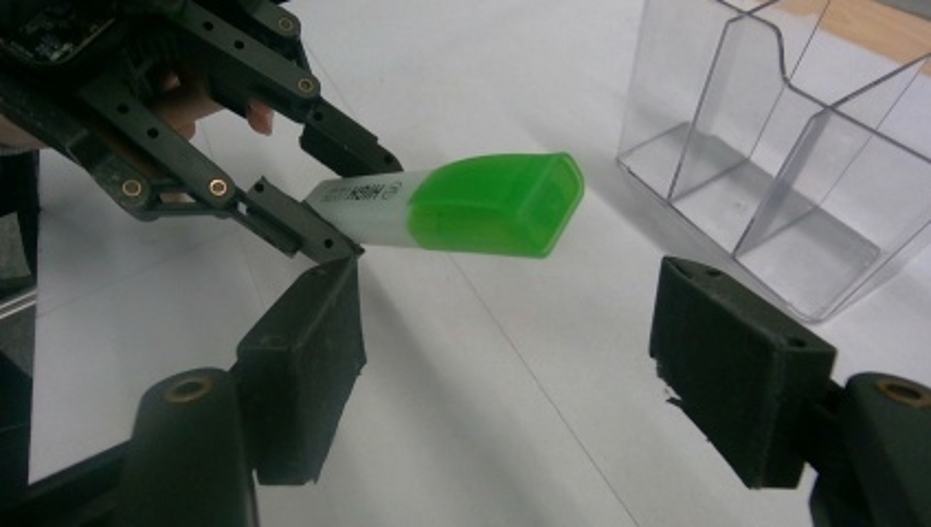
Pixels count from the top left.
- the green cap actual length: 43 mm
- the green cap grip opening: 24 mm
